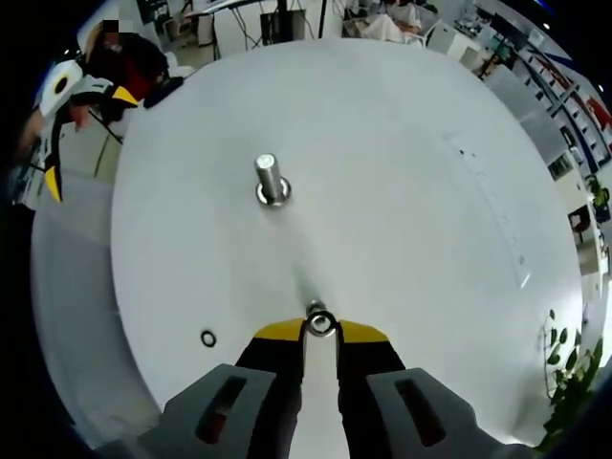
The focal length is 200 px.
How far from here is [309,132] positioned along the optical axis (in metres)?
0.247

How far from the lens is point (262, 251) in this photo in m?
0.200

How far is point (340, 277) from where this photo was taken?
196 millimetres

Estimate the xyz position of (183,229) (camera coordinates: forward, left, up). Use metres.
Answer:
(0.202, 0.151, 0.005)

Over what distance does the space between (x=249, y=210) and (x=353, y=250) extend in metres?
0.118

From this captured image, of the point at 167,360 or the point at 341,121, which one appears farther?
the point at 341,121

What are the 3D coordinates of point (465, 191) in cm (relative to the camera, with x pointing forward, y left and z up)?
(23.6, -22.6, 6.3)

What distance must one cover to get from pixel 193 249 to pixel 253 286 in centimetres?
8.2

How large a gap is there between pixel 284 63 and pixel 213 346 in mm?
495

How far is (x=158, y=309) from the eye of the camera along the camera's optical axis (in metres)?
0.173

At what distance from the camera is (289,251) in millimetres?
201

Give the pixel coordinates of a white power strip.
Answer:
(492, 201)

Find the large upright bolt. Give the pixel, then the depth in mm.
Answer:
(273,181), 171 mm

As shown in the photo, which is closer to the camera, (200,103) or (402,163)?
(402,163)

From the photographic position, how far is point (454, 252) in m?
0.208

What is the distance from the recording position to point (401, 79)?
31.5 cm

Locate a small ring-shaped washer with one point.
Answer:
(320, 320)

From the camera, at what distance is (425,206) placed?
223mm

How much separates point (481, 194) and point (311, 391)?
35.8 cm

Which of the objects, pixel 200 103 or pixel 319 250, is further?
pixel 200 103
